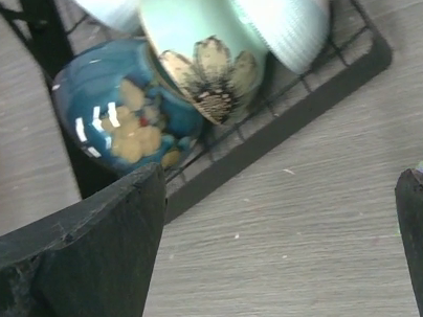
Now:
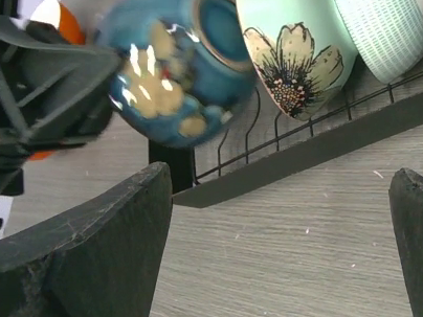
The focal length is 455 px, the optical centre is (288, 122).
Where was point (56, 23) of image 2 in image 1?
out of view
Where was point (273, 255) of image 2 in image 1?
[210, 266]
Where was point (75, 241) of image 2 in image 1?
on the gripper
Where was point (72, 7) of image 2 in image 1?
out of view
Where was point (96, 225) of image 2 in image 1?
on the gripper
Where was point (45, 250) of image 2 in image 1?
on the gripper
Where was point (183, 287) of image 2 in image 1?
out of view
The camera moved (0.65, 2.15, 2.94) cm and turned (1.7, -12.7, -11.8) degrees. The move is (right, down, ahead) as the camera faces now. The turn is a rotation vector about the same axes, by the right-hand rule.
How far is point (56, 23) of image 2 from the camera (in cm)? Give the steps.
Match in image 1: out of view, so can't triangulate
Depth ≈ 65.5 cm
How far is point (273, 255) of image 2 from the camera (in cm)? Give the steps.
Match in image 1: (210, 266)
Lens distortion: small
Without the rotation = (210, 266) rotated by (-1.7, 12.7, 11.8) degrees = (282, 269)
Parallax in y = 269 - 255 = 14 px
Pixels from centre = 269 - 122 = 147 px
Depth = (focal length × move down - pixels from centre × move ahead) / parallax = (455 × 2.15 - 147 × 2.94) / 14 = (978.25 - 432.18) / 14 = 546.07 / 14 = 39.0 cm
